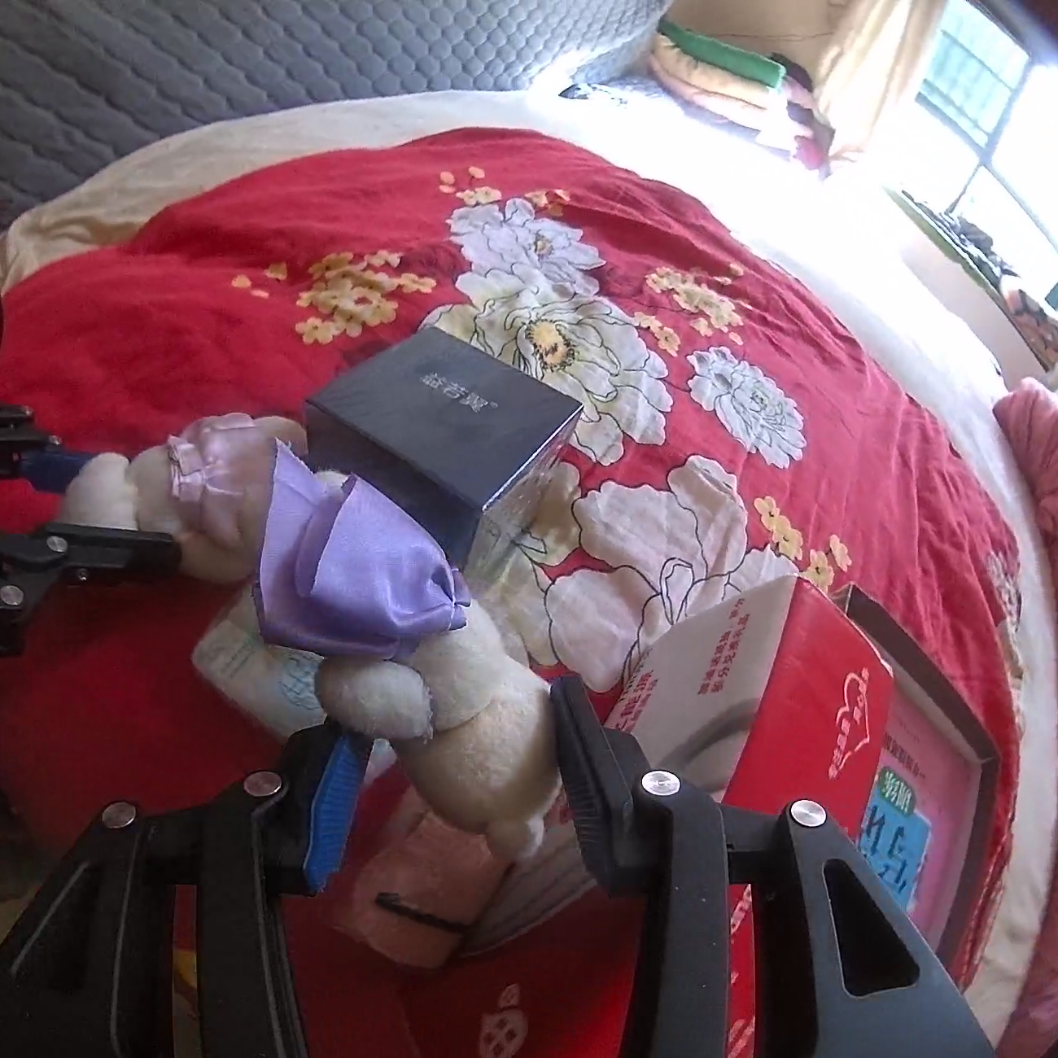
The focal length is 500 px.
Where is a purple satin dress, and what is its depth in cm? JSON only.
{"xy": [388, 603], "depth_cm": 8.3}
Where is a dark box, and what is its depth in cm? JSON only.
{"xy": [445, 432], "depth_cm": 15.6}
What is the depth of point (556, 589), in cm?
20.3
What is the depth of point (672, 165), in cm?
57.2
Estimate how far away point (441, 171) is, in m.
0.36
